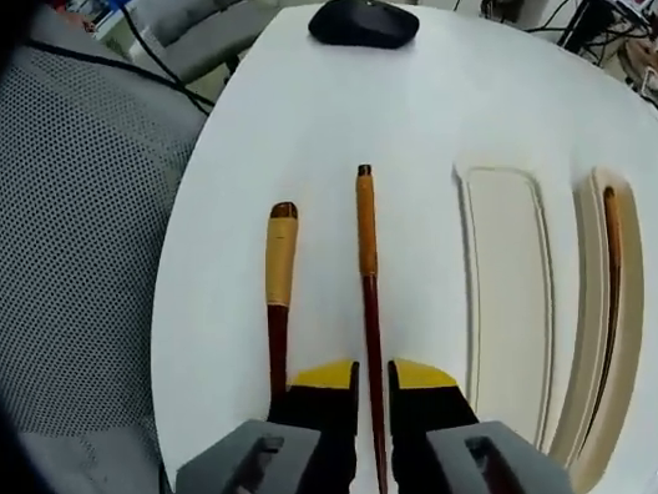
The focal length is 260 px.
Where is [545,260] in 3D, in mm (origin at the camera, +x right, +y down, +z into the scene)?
(123, 8, 115)

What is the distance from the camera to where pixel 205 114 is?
0.19 m

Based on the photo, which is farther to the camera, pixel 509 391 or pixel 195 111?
pixel 195 111

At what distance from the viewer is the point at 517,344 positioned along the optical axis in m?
0.11

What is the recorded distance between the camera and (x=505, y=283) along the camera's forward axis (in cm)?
11.7

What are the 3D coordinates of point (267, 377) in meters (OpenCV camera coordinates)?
(-0.035, 0.069, 0.126)

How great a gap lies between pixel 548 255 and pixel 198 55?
36.42 inches

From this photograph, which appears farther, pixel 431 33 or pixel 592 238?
pixel 431 33

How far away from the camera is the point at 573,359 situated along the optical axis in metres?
0.10

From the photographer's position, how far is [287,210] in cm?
14.0

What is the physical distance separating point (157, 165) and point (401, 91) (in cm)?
18.6

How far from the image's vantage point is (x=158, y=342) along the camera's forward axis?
14.1cm

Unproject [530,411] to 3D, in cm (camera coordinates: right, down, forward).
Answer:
(11.0, 9.6, 9.5)

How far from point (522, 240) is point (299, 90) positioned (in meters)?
0.18

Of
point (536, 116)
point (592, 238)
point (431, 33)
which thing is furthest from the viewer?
point (431, 33)

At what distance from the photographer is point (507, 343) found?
0.11 metres

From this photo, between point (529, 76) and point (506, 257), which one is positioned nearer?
point (506, 257)

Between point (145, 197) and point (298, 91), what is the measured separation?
13.7 centimetres

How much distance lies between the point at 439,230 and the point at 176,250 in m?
0.16

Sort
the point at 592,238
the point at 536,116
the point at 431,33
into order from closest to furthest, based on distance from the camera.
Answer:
the point at 592,238
the point at 536,116
the point at 431,33

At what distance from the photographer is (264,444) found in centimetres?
5.6

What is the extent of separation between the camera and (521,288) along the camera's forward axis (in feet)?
0.38

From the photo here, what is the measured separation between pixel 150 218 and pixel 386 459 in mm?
219
